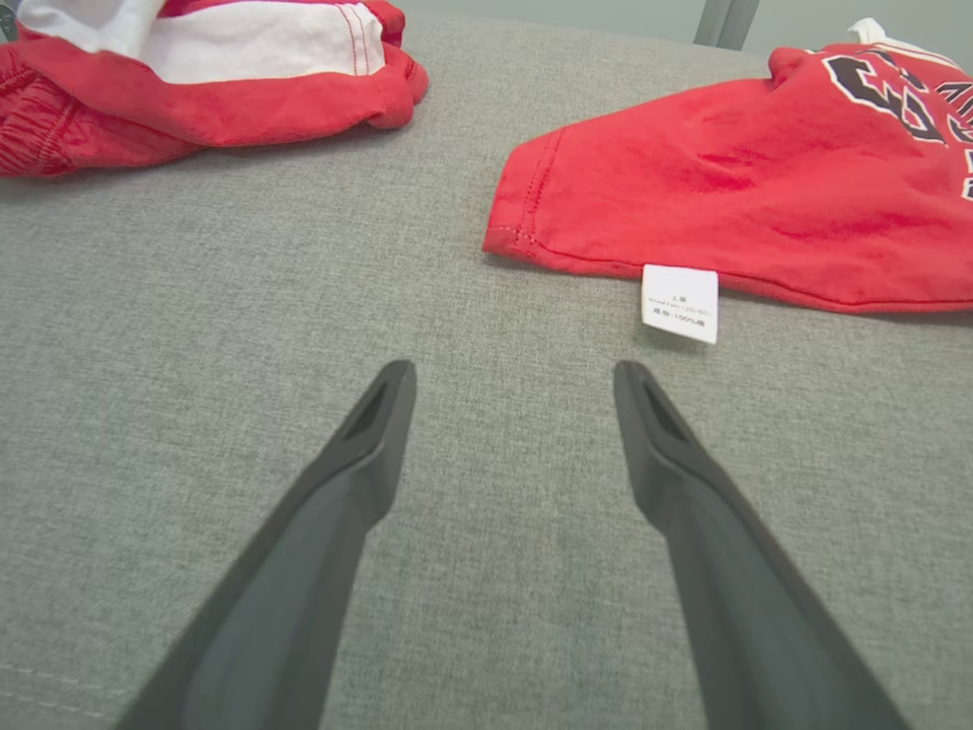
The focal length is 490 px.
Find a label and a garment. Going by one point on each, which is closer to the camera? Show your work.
Label: at (680, 302), depth ≈ 17.1 cm
Garment: at (815, 203), depth ≈ 20.2 cm
Depths: 17.1 < 20.2
Closer: label
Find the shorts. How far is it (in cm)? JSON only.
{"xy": [155, 81], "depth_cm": 19.2}
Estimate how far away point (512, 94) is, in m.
0.27
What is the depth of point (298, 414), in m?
0.15
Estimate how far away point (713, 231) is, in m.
0.20
